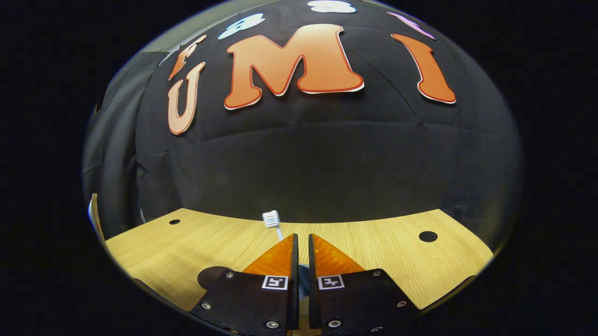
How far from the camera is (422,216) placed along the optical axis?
0.326 m

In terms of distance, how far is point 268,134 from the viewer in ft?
1.170

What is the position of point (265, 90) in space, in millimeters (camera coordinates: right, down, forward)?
(-86, -230, 314)

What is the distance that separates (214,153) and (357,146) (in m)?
0.406

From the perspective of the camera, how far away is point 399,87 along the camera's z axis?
244 mm

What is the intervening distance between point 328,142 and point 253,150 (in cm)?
19.3

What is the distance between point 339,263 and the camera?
8.5 cm

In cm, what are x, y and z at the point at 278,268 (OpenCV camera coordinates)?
(-1.4, 7.3, 8.1)

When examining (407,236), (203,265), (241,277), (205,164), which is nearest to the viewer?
(241,277)

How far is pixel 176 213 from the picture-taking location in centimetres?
50.2

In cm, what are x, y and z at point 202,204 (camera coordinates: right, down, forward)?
(-40.5, 15.3, 51.9)

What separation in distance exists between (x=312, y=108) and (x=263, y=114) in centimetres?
12.1

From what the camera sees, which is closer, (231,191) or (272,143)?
(272,143)

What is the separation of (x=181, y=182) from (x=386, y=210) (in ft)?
2.557

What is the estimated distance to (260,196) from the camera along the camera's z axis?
1.405ft

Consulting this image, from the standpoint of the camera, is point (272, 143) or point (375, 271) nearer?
point (375, 271)

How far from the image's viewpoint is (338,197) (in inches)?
15.01

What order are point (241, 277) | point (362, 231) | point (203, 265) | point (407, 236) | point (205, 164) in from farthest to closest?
1. point (205, 164)
2. point (362, 231)
3. point (407, 236)
4. point (203, 265)
5. point (241, 277)

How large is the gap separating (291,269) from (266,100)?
374 millimetres

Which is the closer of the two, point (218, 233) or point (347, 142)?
point (347, 142)

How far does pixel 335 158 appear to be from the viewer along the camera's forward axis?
0.346 meters

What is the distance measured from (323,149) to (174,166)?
62.1cm

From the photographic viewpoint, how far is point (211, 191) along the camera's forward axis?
472mm
